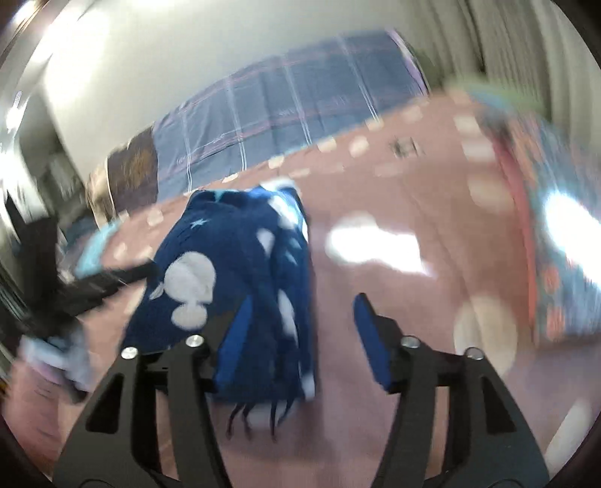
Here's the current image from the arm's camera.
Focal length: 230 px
In this picture, how far from the camera is the bed located at 413,300?
Options: 0.180 m | 0.681 m | 0.350 m
-> 0.180 m
From where this photo was taken, how far away is the spot at 441,66?
Options: 0.419 m | 0.105 m | 0.839 m | 0.210 m
-> 0.839 m
Which one's further back, the spot at 150,250 or the spot at 277,225?
Options: the spot at 150,250 | the spot at 277,225
-> the spot at 150,250
